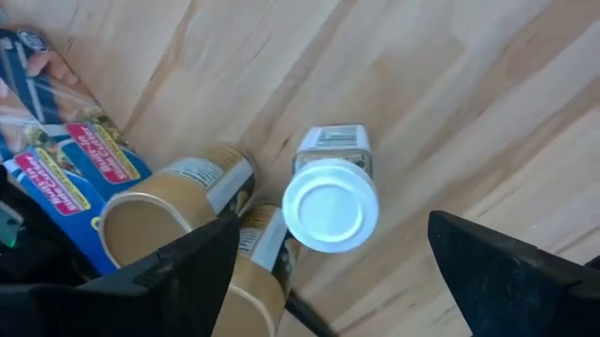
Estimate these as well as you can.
**If the tan-lidded jar at x=201, y=188 and the white-lidded spice jar at x=330, y=197 exchange spots in this image, where does the tan-lidded jar at x=201, y=188 sit relative to the white-lidded spice jar at x=330, y=197, left or right?**
right

**If a box is put right beside the tan-lidded jar at x=201, y=188 on its left-hand side in the picture, is it horizontally closer to the white-lidded spice jar at x=330, y=197 than the tan-lidded jar at x=201, y=188 is?**
no

